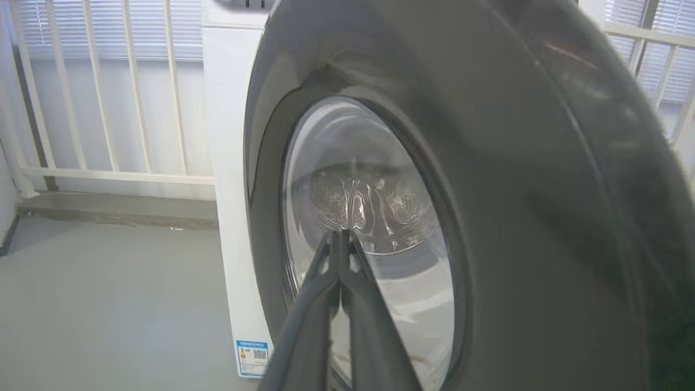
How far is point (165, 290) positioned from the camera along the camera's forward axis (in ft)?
2.70

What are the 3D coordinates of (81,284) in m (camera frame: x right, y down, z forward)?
(-0.835, 0.296, 0.818)

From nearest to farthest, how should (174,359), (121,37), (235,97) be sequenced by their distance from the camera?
(235,97) → (174,359) → (121,37)

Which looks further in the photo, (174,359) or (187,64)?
(187,64)

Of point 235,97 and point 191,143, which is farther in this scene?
point 191,143

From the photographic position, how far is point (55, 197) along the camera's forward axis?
4.103 feet

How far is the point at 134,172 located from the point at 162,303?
0.73 metres

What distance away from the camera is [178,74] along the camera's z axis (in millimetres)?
1068

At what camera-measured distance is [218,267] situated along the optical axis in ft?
3.07

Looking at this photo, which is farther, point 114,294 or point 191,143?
point 191,143

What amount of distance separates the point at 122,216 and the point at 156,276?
477 millimetres

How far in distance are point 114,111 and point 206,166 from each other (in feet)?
1.42

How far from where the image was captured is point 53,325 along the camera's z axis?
2.184ft

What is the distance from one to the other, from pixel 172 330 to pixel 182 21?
1040mm

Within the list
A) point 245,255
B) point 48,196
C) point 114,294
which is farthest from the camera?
point 48,196

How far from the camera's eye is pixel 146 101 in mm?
1103

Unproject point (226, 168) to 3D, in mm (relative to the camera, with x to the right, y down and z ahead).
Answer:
(-189, -34, 426)

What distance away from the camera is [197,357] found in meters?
0.62

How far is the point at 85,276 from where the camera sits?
0.85 m

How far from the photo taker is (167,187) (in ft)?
4.27

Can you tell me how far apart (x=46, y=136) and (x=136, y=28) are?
2.072ft

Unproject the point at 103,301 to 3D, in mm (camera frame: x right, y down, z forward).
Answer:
(-706, 323, 759)

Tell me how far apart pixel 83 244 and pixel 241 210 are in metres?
1.03
